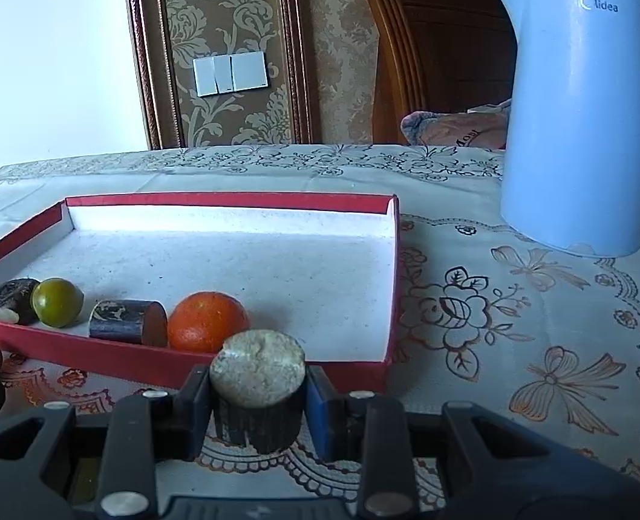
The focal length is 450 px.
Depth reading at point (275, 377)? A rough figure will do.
13 cm
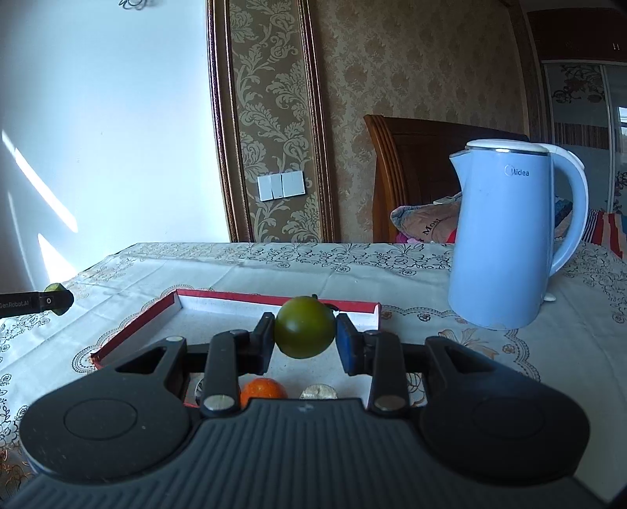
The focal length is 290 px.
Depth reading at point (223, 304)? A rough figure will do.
41 cm
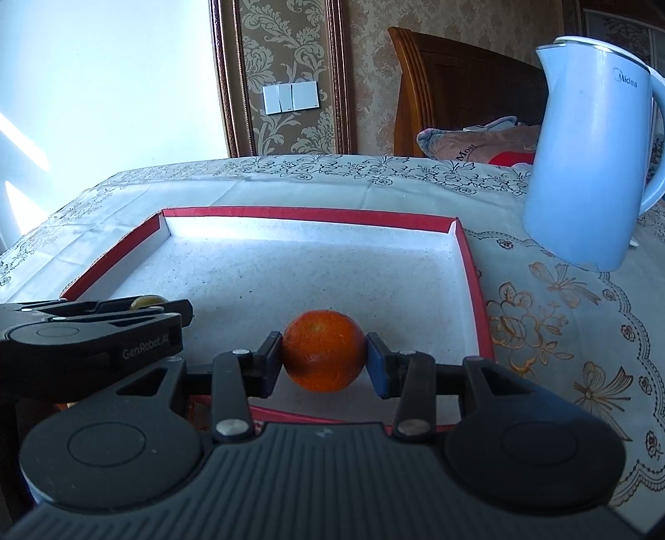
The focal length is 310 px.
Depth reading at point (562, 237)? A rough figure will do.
25 cm
